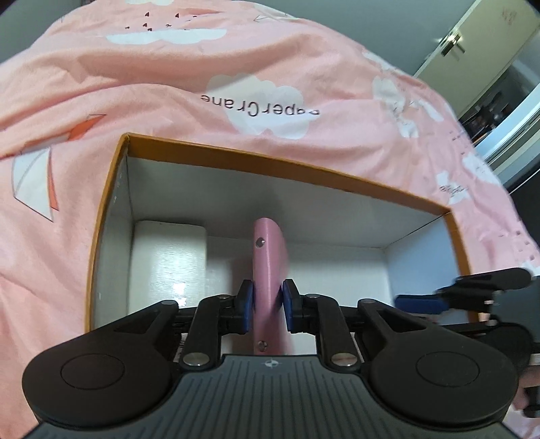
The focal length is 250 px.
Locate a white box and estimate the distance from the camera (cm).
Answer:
(168,263), 16.8 cm

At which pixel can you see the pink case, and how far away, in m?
(268, 270), 0.140 m

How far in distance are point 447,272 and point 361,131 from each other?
9.42 inches

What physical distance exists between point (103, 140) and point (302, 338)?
0.253m

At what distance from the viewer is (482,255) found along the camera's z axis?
1.222 feet

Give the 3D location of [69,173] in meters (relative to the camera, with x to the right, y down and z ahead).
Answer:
(-0.160, -0.041, 0.149)

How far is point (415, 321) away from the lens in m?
0.074

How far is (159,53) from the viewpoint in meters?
0.223

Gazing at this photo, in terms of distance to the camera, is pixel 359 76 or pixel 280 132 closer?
pixel 280 132

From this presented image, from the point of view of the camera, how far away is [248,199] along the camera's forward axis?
169 mm

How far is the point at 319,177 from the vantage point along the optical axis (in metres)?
0.156

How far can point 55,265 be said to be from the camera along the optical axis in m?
0.126

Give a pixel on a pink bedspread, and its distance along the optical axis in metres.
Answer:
(101, 101), 0.192 metres

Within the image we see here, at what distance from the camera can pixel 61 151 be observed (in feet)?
0.491

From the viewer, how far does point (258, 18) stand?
398mm

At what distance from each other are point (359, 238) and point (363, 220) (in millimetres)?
48

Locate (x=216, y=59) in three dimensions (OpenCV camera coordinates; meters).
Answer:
(-0.069, -0.214, 0.268)

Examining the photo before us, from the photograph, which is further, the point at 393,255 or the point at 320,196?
the point at 393,255

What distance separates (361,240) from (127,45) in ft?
1.187

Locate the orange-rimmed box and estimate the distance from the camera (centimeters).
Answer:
(270,162), 13.8 centimeters

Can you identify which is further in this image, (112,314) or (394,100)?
(394,100)
